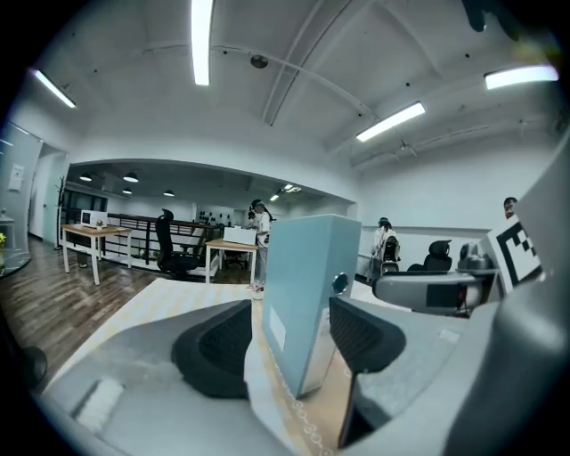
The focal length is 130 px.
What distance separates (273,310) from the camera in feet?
0.879

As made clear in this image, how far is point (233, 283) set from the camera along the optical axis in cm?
225.2

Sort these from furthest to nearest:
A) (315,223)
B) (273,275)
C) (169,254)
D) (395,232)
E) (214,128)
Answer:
1. (395,232)
2. (214,128)
3. (169,254)
4. (273,275)
5. (315,223)

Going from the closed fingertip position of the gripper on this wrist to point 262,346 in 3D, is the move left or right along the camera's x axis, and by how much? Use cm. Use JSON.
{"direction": "left", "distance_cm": 7.7}

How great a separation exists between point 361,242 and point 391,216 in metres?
1.085

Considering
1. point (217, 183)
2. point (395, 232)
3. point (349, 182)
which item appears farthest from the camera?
point (217, 183)

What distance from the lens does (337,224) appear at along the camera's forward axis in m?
0.141

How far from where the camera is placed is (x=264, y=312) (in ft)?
1.067

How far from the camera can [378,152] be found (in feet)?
8.301

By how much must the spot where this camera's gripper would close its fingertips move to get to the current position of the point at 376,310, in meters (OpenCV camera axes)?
(0.043, -0.008, -0.046)

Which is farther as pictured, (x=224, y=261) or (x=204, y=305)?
(x=224, y=261)

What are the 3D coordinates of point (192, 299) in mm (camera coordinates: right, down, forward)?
(-364, 253, 412)

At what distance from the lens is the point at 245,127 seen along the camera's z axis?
90.71 inches

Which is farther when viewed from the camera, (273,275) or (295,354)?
(273,275)

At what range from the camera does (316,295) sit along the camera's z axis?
147 mm

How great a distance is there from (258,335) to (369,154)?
3921mm

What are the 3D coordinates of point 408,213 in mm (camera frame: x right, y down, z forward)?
(2483, -407, 2266)

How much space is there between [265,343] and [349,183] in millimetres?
3828

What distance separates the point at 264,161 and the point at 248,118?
42.30 inches

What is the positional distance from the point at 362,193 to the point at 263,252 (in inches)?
120.67

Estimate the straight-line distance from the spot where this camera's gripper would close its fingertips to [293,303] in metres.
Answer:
0.100

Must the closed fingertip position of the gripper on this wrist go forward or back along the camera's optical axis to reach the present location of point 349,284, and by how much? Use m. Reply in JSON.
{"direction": "forward", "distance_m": 0.046}

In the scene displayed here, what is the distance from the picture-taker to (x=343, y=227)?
145 millimetres

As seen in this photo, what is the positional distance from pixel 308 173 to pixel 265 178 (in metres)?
0.974

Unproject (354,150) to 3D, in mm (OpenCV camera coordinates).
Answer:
(1673, -2101, 2944)

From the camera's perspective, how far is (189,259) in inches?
67.60

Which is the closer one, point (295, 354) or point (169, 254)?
point (295, 354)
